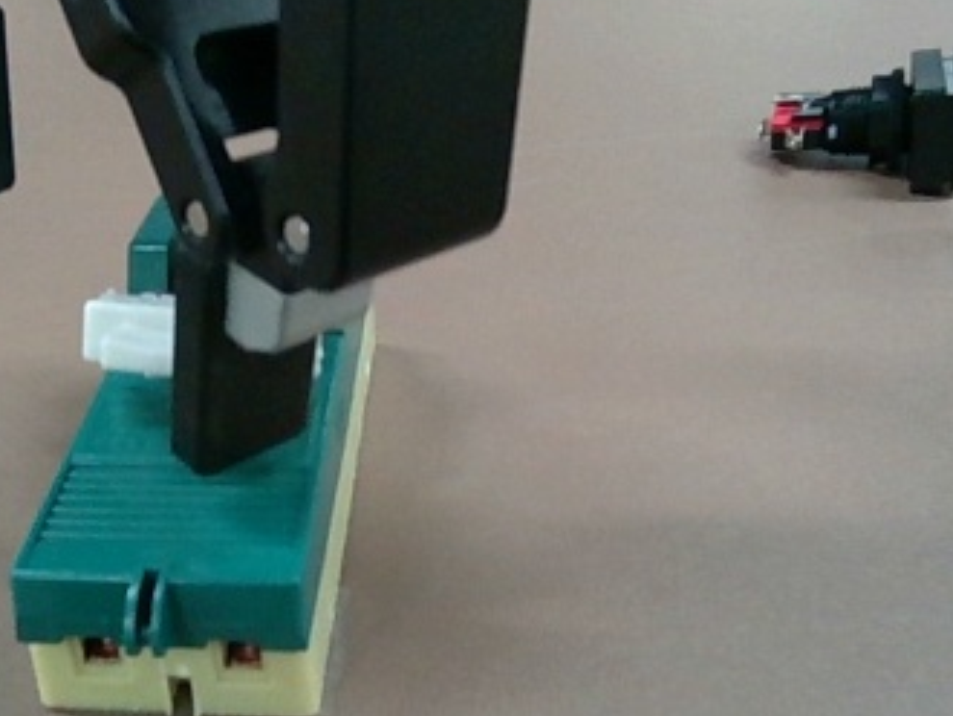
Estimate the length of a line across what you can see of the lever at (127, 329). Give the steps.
Physical span ~ 1.3 cm
Edge pixels: (127, 295), (127, 373)
Span in the image = 373 - 295 = 78 px
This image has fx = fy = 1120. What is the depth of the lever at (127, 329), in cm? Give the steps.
Depth = focal length * physical span / span in the image = 1120 * 1.3 / 78 = 18.7 cm
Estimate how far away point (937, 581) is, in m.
0.20
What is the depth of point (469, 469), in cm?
22.9
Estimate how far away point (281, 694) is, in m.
0.17
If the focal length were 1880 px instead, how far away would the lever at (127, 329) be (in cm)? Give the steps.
Depth = focal length * physical span / span in the image = 1880 * 1.3 / 78 = 31.3 cm
